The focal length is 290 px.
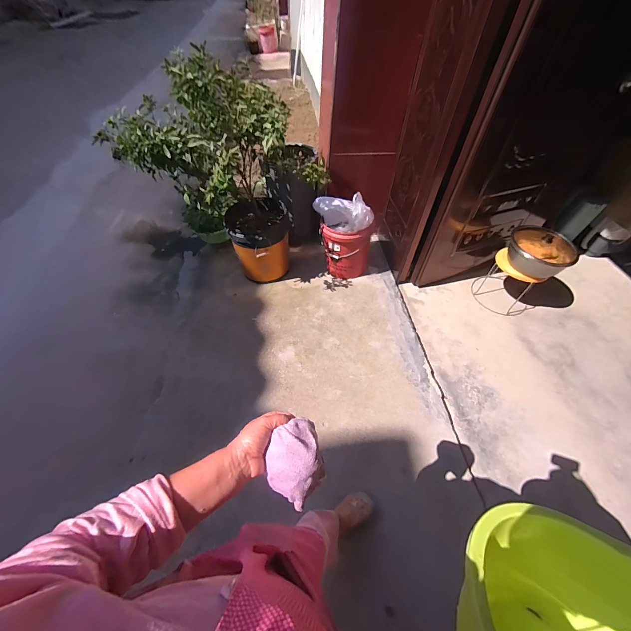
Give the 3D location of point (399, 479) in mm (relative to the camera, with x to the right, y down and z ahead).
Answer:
(354, 689, 1230)

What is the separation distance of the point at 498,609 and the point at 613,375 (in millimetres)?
1560

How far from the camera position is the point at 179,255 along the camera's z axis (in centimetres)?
210.8

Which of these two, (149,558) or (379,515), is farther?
(379,515)

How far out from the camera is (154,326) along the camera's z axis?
1735mm

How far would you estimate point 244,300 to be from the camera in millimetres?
1803

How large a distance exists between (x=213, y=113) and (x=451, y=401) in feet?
5.789

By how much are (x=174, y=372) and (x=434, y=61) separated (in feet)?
6.296

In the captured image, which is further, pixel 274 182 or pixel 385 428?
pixel 274 182

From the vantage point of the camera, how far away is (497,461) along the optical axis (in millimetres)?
1296

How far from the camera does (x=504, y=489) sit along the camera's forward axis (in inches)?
48.01

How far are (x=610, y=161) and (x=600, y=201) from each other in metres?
0.342

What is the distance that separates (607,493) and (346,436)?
114.2 cm

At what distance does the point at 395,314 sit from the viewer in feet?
5.638

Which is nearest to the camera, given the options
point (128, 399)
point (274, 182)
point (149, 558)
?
point (149, 558)

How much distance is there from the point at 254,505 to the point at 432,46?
2.090 m

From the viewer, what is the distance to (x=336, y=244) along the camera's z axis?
68.24 inches

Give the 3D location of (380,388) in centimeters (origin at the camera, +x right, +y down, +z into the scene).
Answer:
(32.8, 36.6, 147.3)

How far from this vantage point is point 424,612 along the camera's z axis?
39.02 inches

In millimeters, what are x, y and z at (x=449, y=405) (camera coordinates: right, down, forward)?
(655, 440, 1430)

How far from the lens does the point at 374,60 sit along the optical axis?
1.502 meters

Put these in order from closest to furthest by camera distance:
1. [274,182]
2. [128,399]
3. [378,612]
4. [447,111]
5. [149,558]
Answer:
1. [149,558]
2. [378,612]
3. [447,111]
4. [128,399]
5. [274,182]

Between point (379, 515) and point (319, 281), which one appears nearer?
point (379, 515)
